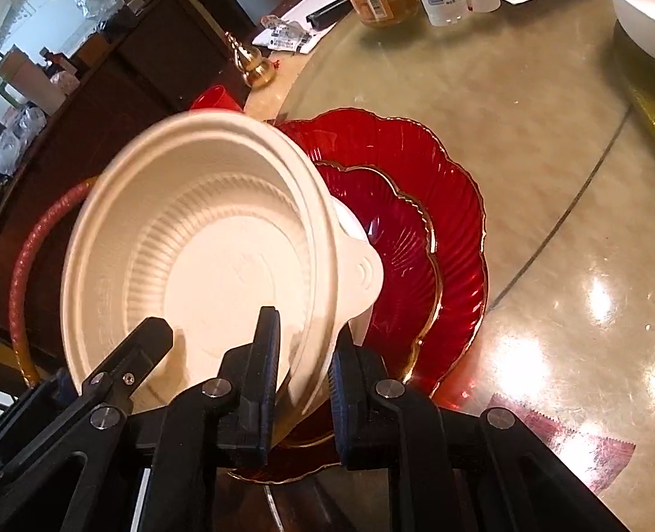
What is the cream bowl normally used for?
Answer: It is normally used for holding or serving food.
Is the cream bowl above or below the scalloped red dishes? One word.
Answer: Above
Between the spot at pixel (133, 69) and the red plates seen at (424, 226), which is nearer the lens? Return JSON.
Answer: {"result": "red plates seen at (424, 226)"}
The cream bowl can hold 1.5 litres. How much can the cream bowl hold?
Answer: The cream bowl can hold 1.5 litres.
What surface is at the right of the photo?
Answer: A shiny beige tabletop
